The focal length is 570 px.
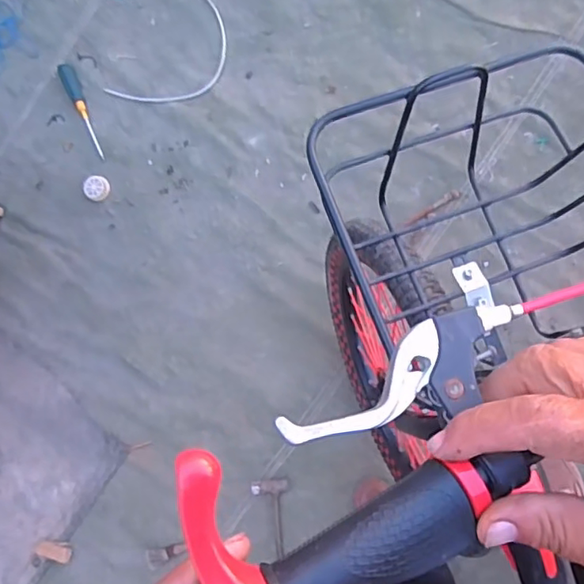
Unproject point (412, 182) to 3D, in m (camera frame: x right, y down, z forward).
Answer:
(0.228, -0.206, 1.064)

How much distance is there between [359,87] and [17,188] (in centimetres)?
72.6

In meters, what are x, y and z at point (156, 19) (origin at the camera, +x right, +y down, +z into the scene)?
(-0.269, -0.542, 1.154)

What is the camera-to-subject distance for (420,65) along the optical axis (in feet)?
3.537

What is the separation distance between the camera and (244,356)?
3.655ft

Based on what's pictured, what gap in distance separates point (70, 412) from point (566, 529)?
1.128m

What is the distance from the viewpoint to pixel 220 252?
113.5 cm

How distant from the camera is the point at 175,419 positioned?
3.797 feet

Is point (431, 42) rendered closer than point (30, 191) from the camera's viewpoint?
Yes

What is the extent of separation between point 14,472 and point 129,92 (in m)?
0.821

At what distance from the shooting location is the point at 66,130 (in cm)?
117.7

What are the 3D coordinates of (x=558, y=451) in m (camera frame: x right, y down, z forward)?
(0.099, 0.059, 0.205)

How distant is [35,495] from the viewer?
46.97 inches

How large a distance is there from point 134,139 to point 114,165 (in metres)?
0.067

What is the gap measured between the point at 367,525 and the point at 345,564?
0.018 metres

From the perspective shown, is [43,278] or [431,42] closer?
[431,42]

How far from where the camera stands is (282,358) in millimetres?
1105

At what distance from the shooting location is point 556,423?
20.5cm

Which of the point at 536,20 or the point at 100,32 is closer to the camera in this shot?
the point at 536,20

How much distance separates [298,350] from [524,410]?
896 millimetres

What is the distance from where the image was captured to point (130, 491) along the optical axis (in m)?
1.167
